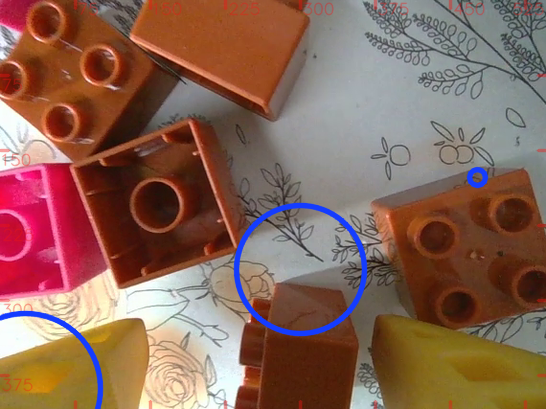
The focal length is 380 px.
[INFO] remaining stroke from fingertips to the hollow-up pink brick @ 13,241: 1.3 centimeters
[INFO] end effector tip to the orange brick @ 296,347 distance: 1.9 centimeters
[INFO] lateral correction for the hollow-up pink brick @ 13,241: Left
